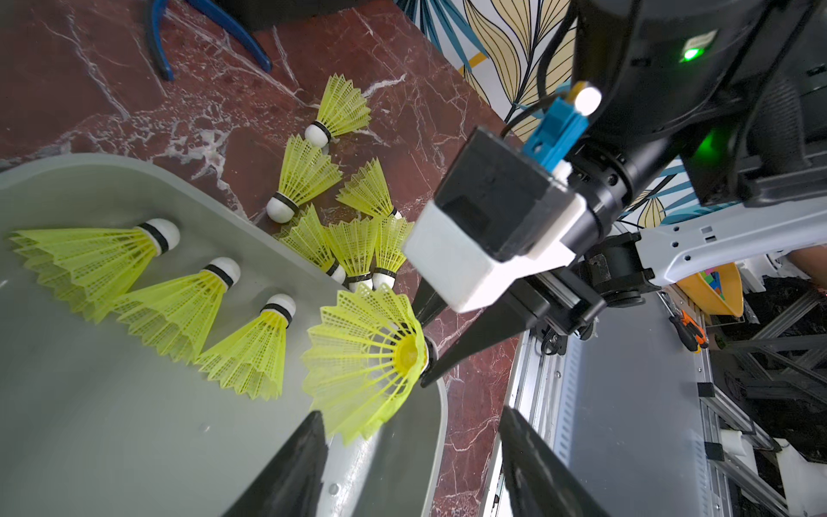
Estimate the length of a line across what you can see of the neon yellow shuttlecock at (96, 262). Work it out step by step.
Physical span ~ 6.0 cm
Opposite edges: (94, 228), (101, 319)
Span in pixels = sqrt((101 - 94)**2 + (319 - 228)**2) = 91 px
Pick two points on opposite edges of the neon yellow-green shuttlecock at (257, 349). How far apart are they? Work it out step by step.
Physical span ~ 5.0 cm
Opposite edges: (240, 328), (282, 379)
Span in pixels = sqrt((282 - 240)**2 + (379 - 328)**2) = 66 px
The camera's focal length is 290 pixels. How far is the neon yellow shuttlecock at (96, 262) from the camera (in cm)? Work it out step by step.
Distance = focal length * physical span / span in pixels = 290 * 6.0 / 91 = 19.1 cm
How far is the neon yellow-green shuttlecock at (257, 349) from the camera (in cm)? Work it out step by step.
Distance = focal length * physical span / span in pixels = 290 * 5.0 / 66 = 22.0 cm
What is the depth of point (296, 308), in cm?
28.4
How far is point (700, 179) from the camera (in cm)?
16.3
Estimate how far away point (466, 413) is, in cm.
35.0
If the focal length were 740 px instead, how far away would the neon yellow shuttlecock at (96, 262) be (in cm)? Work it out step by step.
Distance = focal length * physical span / span in pixels = 740 * 6.0 / 91 = 48.8 cm
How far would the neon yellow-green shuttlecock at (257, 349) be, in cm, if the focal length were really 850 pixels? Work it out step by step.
Distance = focal length * physical span / span in pixels = 850 * 5.0 / 66 = 64.4 cm
